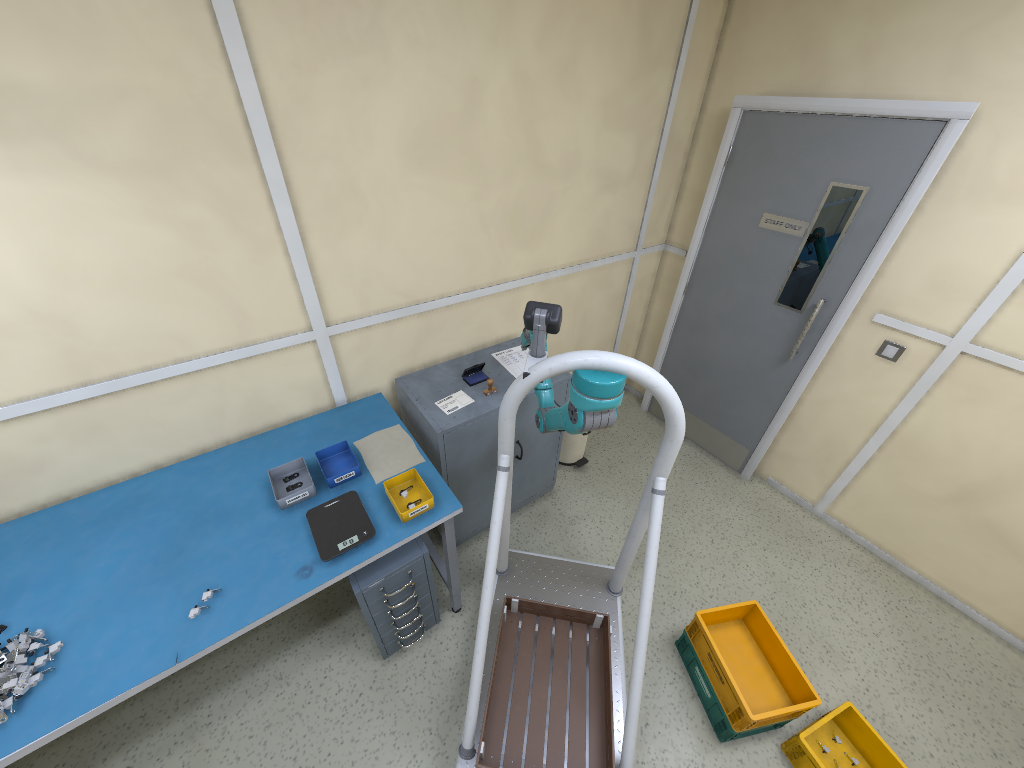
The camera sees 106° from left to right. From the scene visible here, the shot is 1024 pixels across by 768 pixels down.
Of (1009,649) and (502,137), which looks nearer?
(502,137)

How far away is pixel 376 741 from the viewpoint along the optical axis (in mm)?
1501

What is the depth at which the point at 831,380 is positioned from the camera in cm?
210.6

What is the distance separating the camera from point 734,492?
2.52 m

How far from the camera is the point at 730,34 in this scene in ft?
6.45

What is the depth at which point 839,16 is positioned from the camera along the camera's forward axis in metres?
1.64

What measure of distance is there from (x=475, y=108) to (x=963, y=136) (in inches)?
73.57

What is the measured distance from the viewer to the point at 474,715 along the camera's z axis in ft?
4.26

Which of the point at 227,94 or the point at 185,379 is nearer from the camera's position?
the point at 227,94

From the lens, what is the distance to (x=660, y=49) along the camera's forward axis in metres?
1.84

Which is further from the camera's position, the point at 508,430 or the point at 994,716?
the point at 994,716

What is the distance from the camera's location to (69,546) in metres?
1.20

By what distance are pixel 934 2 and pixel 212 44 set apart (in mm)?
2444

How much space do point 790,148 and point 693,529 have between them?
2.04 metres

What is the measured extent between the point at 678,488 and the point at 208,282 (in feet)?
8.62

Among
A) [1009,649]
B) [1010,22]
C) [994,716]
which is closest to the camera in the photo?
[1010,22]

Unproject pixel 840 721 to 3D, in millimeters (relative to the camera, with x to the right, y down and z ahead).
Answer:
(1319, 1355, 1560)

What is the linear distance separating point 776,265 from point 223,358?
8.442ft

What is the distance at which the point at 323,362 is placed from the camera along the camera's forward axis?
1628mm

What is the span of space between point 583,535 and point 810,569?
1.23 m

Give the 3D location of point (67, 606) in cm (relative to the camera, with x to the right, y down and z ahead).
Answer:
(-122.2, 61.2, 106.9)

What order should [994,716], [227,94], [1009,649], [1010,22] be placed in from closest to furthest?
1. [227,94]
2. [1010,22]
3. [994,716]
4. [1009,649]

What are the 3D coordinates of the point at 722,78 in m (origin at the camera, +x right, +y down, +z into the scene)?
(1.114, -1.617, 2.057)
